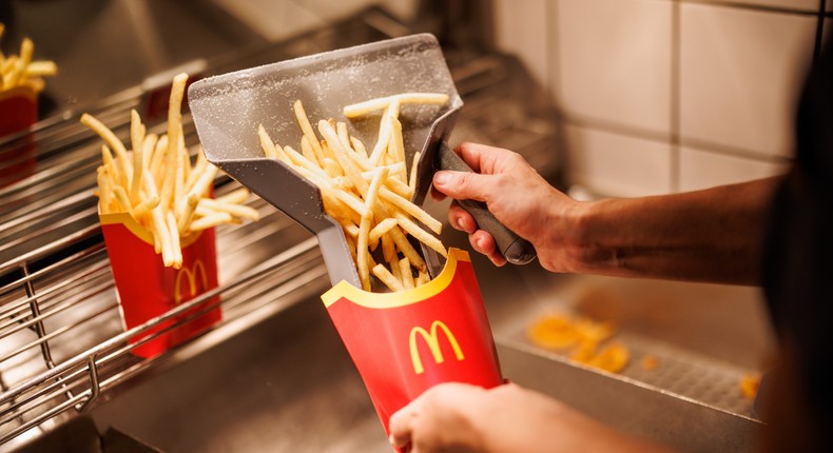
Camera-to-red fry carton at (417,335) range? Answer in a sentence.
That's 0.838 m.

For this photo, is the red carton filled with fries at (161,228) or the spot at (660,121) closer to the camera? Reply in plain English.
The red carton filled with fries at (161,228), by the look of it.

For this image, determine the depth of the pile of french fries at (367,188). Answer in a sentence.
That's 0.884 m.

